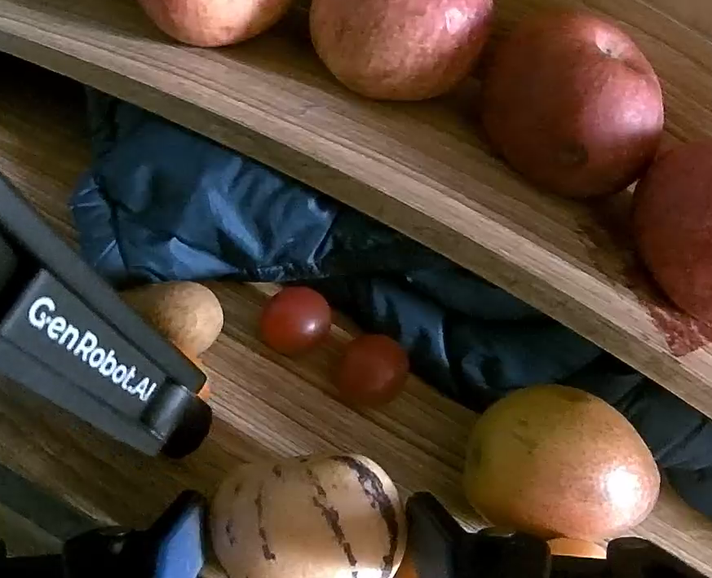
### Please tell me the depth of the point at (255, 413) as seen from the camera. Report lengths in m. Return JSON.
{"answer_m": 0.200}

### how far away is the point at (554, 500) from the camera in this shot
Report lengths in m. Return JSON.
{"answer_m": 0.161}

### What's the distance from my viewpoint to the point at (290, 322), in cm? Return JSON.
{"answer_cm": 21.0}

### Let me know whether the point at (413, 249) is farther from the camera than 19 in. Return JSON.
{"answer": false}

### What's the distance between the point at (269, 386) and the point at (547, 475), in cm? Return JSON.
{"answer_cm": 9.8}

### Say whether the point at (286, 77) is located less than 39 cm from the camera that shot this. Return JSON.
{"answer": true}

